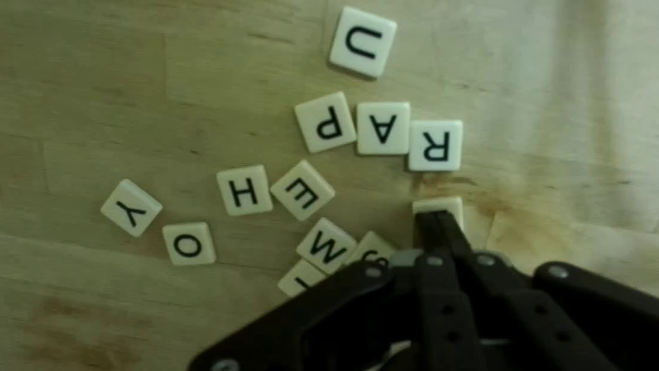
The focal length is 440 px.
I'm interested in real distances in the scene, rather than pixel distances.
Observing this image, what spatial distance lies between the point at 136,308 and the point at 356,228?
0.363ft

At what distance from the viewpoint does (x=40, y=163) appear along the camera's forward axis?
0.18m

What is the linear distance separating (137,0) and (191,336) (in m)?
0.14

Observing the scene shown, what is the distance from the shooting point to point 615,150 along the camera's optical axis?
15.4 centimetres

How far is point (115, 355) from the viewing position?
0.22m

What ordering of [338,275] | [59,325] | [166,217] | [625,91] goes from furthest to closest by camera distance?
[59,325]
[166,217]
[625,91]
[338,275]

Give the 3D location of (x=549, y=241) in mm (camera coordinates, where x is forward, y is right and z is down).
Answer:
(169, 87, 22)

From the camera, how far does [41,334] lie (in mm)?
219

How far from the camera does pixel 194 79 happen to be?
0.539 feet

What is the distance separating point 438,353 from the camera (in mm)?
80

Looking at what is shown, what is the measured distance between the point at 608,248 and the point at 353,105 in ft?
0.38

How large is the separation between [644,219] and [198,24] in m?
0.18

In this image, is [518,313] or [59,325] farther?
[59,325]

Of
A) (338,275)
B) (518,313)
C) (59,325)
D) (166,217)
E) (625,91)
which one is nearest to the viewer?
(518,313)

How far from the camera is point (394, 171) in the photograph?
16.7 centimetres

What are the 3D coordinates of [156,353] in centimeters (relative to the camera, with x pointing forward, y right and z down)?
(21.5, -8.3, 8.1)

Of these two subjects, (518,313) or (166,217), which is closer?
(518,313)

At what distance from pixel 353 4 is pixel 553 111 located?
7.9 centimetres

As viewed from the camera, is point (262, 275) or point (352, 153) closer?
point (352, 153)

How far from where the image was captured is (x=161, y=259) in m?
0.20

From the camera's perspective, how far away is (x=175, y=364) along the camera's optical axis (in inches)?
8.50

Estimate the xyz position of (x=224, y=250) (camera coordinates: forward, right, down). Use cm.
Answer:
(18.9, -4.4, 2.8)

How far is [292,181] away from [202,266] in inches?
2.33
